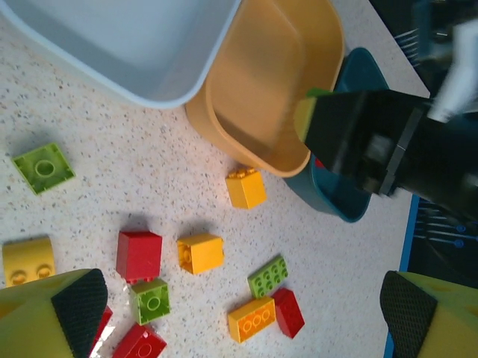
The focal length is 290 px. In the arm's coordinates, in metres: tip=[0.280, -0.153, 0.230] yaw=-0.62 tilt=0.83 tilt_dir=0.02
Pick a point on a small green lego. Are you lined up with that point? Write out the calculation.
Small green lego: at (43, 167)
Going straight down, the gripper lands at: (84, 213)
Offset right in the image ≈ -0.033 m
Offset up in the image ≈ 0.041 m
Image right, in the arm's axes = (cos(yaw), sin(yaw)) = (cos(-0.62), sin(-0.62)) = (0.814, -0.581)
Image up, in the arm's axes = (-sin(yaw), cos(yaw)) = (0.581, 0.814)
Move = offset right * image right + offset up * image up = -0.033 * (0.814, -0.581) + 0.041 * (0.581, 0.814) = (-0.003, 0.053) m
Target = tip + move = (0.280, -0.153) + (-0.003, 0.053) = (0.277, -0.100) m
Distance to move = sqrt((-0.003)^2 + 0.053^2) = 0.053 m
Lined up (within 0.02 m)? 0.053 >= 0.02, so no
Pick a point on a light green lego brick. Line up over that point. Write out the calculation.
Light green lego brick: at (148, 296)
Going straight down, the gripper lands at: (84, 213)
Offset right in the image ≈ 0.053 m
Offset up in the image ≈ -0.084 m
Image right, in the arm's axes = (cos(yaw), sin(yaw)) = (cos(-0.62), sin(-0.62)) = (0.814, -0.581)
Image up, in the arm's axes = (-sin(yaw), cos(yaw)) = (0.581, 0.814)
Move = offset right * image right + offset up * image up = 0.053 * (0.814, -0.581) + (-0.084) * (0.581, 0.814) = (-0.006, -0.099) m
Target = tip + move = (0.280, -0.153) + (-0.006, -0.099) = (0.274, -0.252) m
Distance to move = sqrt((-0.006)^2 + (-0.099)^2) = 0.099 m
Lined up already (within 0.02 m)? 0.099 >= 0.02, so no
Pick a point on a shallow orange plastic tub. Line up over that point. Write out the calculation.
Shallow orange plastic tub: at (281, 51)
Going straight down, the gripper lands at: (84, 213)
Offset right in the image ≈ 0.248 m
Offset up in the image ≈ 0.209 m
Image right, in the arm's axes = (cos(yaw), sin(yaw)) = (cos(-0.62), sin(-0.62)) = (0.814, -0.581)
Image up, in the arm's axes = (-sin(yaw), cos(yaw)) = (0.581, 0.814)
Move = offset right * image right + offset up * image up = 0.248 * (0.814, -0.581) + 0.209 * (0.581, 0.814) = (0.323, 0.026) m
Target = tip + move = (0.280, -0.153) + (0.323, 0.026) = (0.603, -0.127) m
Distance to move = sqrt(0.323^2 + 0.026^2) = 0.324 m
Lined up already (within 0.02 m)? 0.324 >= 0.02, so no
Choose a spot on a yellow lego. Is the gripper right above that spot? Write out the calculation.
Yellow lego: at (256, 315)
Going straight down, the gripper lands at: (84, 213)
Offset right in the image ≈ 0.192 m
Offset up in the image ≈ -0.143 m
Image right, in the arm's axes = (cos(yaw), sin(yaw)) = (cos(-0.62), sin(-0.62)) = (0.814, -0.581)
Image up, in the arm's axes = (-sin(yaw), cos(yaw)) = (0.581, 0.814)
Move = offset right * image right + offset up * image up = 0.192 * (0.814, -0.581) + (-0.143) * (0.581, 0.814) = (0.073, -0.228) m
Target = tip + move = (0.280, -0.153) + (0.073, -0.228) = (0.353, -0.381) m
Distance to move = sqrt(0.073^2 + (-0.228)^2) = 0.239 m
Lined up (within 0.02 m)? 0.239 >= 0.02, so no
